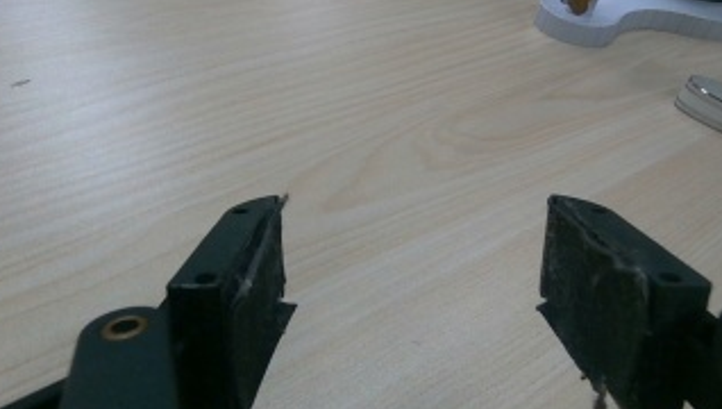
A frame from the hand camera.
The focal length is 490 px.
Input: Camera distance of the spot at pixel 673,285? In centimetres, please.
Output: Around 6.7 cm
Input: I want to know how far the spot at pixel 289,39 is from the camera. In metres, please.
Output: Around 0.305 m
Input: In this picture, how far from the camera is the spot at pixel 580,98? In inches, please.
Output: Around 11.4 in
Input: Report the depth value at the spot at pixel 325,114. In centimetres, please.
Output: Around 25.5 cm
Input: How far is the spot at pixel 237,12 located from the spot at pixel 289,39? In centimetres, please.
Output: Around 4.8 cm
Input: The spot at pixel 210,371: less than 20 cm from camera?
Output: Yes
